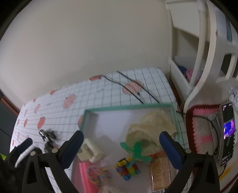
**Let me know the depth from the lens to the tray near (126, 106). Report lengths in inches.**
9 in.

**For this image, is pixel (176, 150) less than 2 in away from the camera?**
No.

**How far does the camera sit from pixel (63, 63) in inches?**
15 in.

